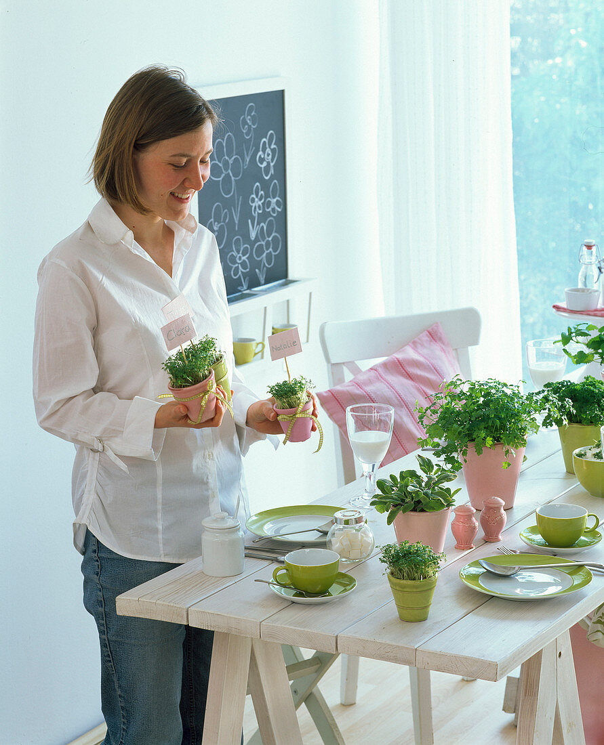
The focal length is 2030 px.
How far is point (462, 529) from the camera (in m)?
3.717
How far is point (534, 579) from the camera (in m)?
3.538
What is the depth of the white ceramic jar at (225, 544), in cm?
363.7
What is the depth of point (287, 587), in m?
3.533
